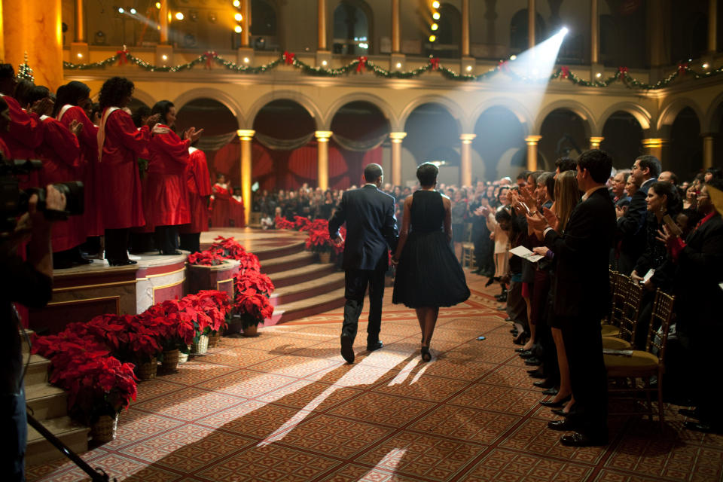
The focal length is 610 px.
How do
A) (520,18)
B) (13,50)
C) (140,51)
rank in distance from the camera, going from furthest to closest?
1. (520,18)
2. (140,51)
3. (13,50)

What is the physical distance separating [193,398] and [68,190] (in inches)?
105

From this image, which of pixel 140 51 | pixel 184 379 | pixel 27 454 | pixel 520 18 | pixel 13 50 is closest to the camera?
pixel 27 454

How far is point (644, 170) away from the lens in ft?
17.3

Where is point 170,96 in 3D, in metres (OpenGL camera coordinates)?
(-5.74, 4.34, -18.31)

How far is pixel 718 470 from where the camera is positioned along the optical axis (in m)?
3.25

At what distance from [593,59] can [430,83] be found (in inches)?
231

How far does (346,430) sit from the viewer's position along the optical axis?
3908mm

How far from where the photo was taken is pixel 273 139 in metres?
21.6

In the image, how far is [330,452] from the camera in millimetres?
3566

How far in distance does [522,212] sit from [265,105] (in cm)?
1713

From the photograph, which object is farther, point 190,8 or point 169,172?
point 190,8

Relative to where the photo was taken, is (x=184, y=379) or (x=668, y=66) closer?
(x=184, y=379)

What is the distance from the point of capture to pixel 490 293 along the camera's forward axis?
9789 millimetres

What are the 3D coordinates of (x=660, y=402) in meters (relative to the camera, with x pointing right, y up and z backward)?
(1.87, -1.01, -3.81)

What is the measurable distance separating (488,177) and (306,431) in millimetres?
20977

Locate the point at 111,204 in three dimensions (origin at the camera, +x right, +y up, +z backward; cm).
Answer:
(-218, 32, -530)

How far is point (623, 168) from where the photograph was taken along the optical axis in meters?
23.5

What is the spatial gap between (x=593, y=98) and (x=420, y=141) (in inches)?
248

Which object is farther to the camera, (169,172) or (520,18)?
(520,18)

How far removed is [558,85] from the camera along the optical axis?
67.1ft

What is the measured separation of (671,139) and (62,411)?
22.5 metres

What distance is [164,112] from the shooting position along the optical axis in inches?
248
